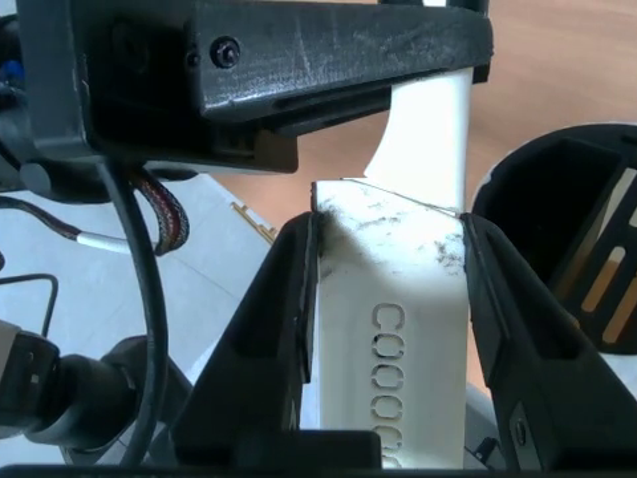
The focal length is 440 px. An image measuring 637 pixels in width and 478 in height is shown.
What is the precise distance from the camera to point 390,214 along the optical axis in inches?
4.84

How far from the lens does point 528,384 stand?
0.248 ft

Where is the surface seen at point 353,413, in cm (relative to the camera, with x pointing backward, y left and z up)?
(-12.8, -1.1, -5.2)

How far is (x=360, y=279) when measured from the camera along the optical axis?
4.93 inches

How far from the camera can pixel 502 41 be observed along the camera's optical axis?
60.8 centimetres

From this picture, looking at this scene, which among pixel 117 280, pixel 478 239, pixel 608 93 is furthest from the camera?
pixel 117 280

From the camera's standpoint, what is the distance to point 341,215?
12.6 cm

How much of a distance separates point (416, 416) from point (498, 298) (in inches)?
2.05

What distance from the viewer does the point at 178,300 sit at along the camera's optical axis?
1.30m

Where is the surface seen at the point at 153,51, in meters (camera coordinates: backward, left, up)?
(-0.128, 0.047, 0.054)

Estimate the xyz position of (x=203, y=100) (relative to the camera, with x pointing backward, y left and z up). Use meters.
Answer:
(-0.119, 0.031, 0.037)

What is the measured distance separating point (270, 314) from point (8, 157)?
5.20 inches

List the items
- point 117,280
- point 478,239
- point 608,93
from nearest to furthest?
point 478,239
point 608,93
point 117,280

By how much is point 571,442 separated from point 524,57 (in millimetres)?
646

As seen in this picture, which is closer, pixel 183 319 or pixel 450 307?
pixel 450 307

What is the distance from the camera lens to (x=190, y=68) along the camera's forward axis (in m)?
0.13

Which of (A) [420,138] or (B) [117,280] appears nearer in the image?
(A) [420,138]

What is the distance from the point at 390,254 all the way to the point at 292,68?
0.06 m

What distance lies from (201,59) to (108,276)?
3.888ft

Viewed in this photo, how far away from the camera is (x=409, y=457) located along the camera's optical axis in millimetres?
126

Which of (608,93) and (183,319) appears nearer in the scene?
(608,93)

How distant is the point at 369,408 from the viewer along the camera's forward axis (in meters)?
0.13

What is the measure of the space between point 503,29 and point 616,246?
52.7cm
